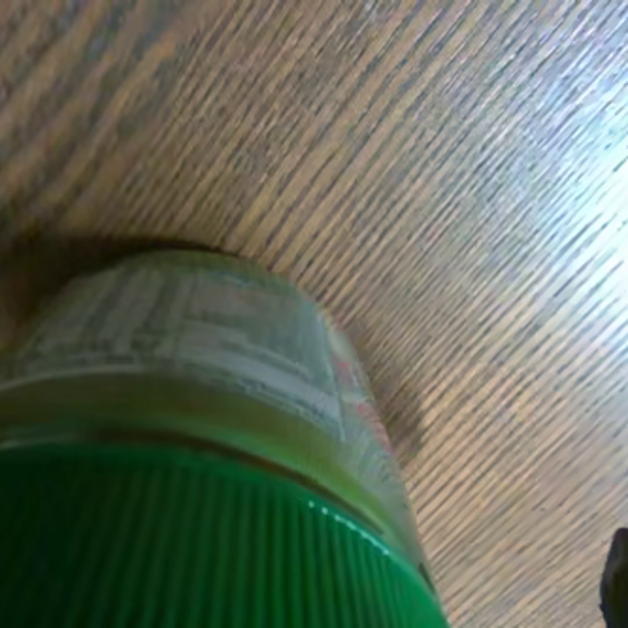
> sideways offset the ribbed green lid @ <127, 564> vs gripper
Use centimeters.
Around 1.2 centimeters to the left.
